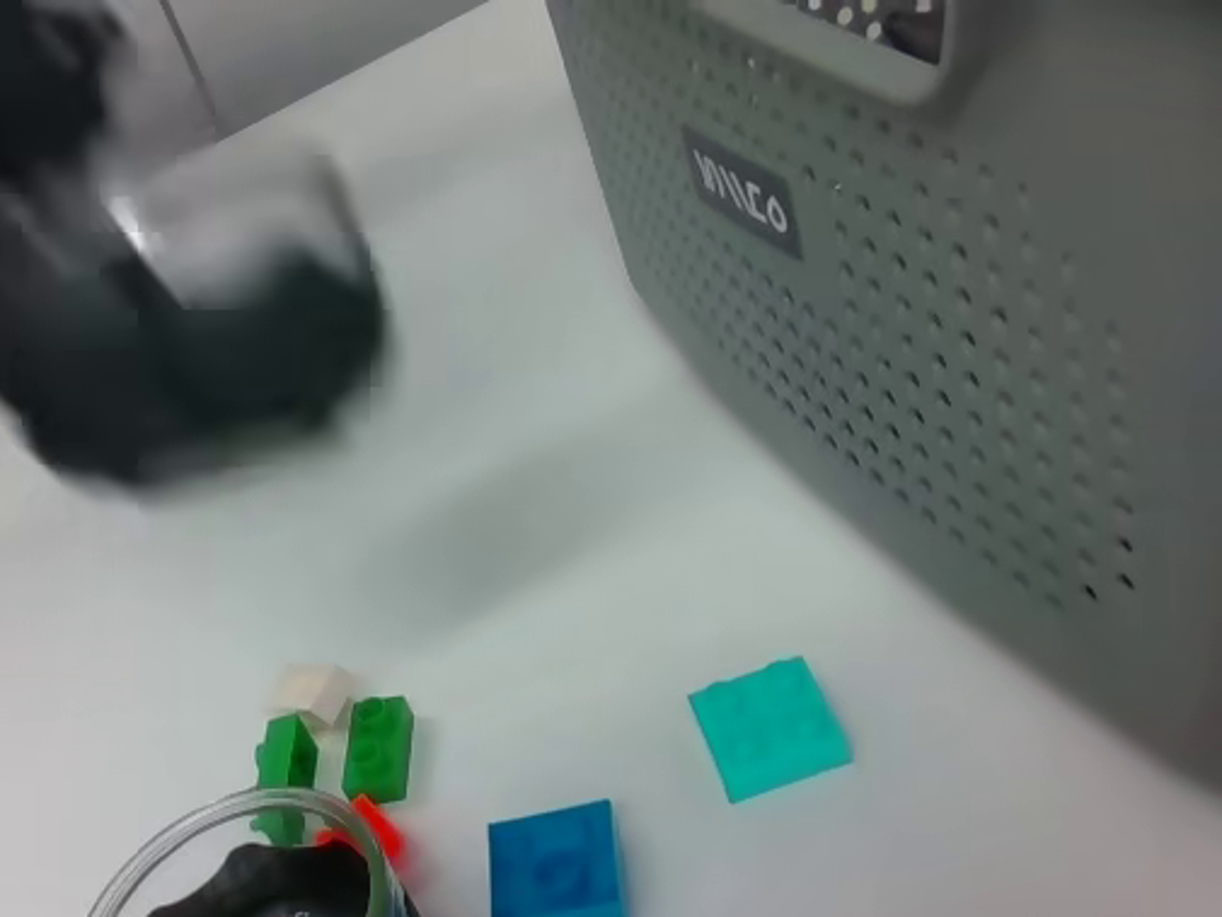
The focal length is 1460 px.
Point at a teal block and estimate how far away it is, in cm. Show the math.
Position in the image: (773, 731)
Opposite edges: (709, 749), (827, 707)
Size in pixels = √((827 - 709)² + (749 - 707)²) = 125 px
Real size ≈ 3.1 cm
Depth = focal length · real size / size in pixels = 1460 · 3.1 / 125 = 36.2 cm
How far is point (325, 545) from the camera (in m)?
0.502
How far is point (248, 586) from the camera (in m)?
0.499
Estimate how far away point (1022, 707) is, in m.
0.362
